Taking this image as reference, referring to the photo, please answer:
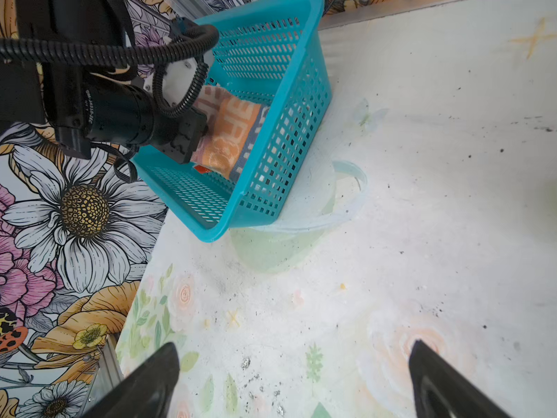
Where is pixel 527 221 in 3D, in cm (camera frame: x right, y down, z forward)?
(19.2, 0.8, 16.7)

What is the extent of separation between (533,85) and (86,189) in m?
0.673

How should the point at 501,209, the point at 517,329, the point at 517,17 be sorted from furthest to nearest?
the point at 517,17
the point at 501,209
the point at 517,329

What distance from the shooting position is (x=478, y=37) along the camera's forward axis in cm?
22.4

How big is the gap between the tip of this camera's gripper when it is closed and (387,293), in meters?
0.162

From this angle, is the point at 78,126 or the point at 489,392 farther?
the point at 78,126

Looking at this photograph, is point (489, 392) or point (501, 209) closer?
point (489, 392)

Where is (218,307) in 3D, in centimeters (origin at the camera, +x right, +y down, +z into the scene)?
(-9.3, 14.4, 36.6)

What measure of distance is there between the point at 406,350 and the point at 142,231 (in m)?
0.591

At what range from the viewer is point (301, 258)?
290 mm

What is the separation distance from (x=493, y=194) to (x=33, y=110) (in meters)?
0.368

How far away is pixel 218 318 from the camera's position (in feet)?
1.174

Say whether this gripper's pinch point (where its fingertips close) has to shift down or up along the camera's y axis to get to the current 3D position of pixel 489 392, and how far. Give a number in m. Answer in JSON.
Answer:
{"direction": "down", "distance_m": 0.071}

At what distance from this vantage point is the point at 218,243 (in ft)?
1.327

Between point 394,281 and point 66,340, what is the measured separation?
697 mm

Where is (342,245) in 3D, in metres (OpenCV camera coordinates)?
(0.073, 0.039, 0.259)

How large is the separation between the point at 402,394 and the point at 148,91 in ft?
1.326

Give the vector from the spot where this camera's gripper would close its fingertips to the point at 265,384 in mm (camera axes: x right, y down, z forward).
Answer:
(-20, 144, 186)

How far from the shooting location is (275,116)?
226 millimetres

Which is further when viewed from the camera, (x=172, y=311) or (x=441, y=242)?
(x=172, y=311)

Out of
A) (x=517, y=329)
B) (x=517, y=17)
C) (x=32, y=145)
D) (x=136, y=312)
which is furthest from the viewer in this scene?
(x=136, y=312)

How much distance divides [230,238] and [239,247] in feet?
0.091

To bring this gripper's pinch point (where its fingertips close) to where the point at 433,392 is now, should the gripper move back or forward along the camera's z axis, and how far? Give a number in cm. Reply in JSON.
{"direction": "back", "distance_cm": 2.2}

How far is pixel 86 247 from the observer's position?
52.0 centimetres

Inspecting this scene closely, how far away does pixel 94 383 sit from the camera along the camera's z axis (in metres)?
0.591

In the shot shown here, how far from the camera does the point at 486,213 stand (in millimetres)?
184

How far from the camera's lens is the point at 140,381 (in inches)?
2.86
